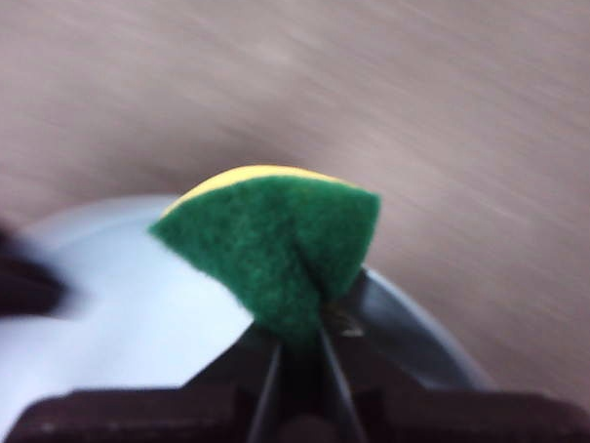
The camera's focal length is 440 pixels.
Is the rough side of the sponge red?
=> No, the rough side of the sponge is green.
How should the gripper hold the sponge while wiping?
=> Firmly, with the scrubbing surface facing the dish.
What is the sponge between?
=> The sponge is held between the jaws of the gripper.
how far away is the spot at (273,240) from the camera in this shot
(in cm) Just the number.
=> 10.5
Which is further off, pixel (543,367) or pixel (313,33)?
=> pixel (313,33)
